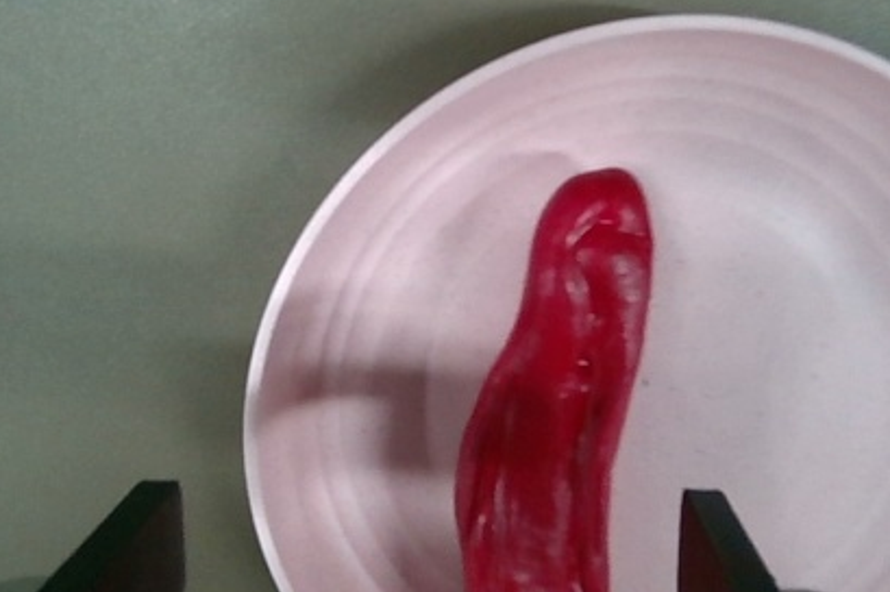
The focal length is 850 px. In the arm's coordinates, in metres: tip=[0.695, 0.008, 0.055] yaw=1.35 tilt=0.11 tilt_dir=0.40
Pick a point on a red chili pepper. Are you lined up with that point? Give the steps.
Red chili pepper: at (545, 427)
Spot straight below the gripper: (431, 422)
Gap right in the image ≈ 0.025 m
Gap up in the image ≈ 0.013 m
Image right, in the arm's axes = (cos(yaw), sin(yaw)) = (cos(1.35), sin(1.35)) = (0.219, 0.976)
Image up, in the arm's axes = (-sin(yaw), cos(yaw)) = (-0.976, 0.219)
Move = gap right × image right + gap up × image up = 0.025 × (0.219, 0.976) + 0.013 × (-0.976, 0.219) = (-0.007, 0.027) m
Target = tip + move = (0.695, 0.008) + (-0.007, 0.027) = (0.688, 0.035) m
Distance to move = √((-0.007)² + 0.027²) = 0.028 m
Lined up (within 0.02 m)? 0.028 ≥ 0.02, so no
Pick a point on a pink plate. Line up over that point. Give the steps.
Pink plate: at (858, 371)
Spot straight below the gripper: (431, 422)
Gap right in the image ≈ 0.111 m
Gap up in the image ≈ 0.011 m
Image right, in the arm's axes = (cos(yaw), sin(yaw)) = (cos(1.35), sin(1.35)) = (0.219, 0.976)
Image up, in the arm's axes = (-sin(yaw), cos(yaw)) = (-0.976, 0.219)
Move = gap right × image right + gap up × image up = 0.111 × (0.219, 0.976) + 0.011 × (-0.976, 0.219) = (0.014, 0.111) m
Target = tip + move = (0.695, 0.008) + (0.014, 0.111) = (0.709, 0.119) m
Distance to move = √(0.014² + 0.111²) = 0.112 m
Lined up already (within 0.02 m)? 0.112 ≥ 0.02, so no
